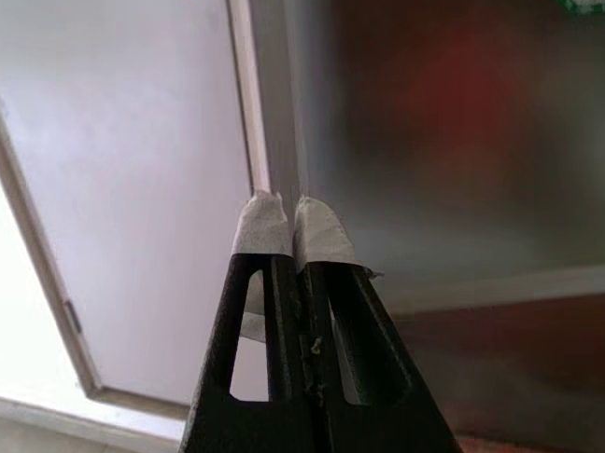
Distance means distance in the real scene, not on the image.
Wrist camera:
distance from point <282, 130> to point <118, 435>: 137.9 cm.
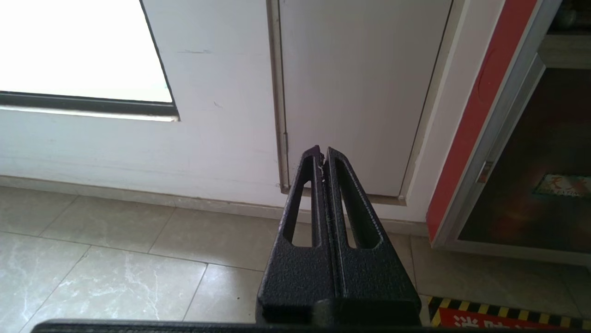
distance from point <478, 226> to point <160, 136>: 132.5 cm.
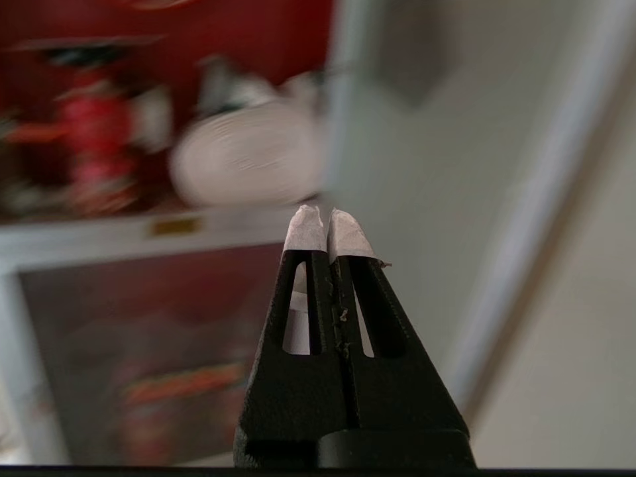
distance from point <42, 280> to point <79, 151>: 23.6 cm.
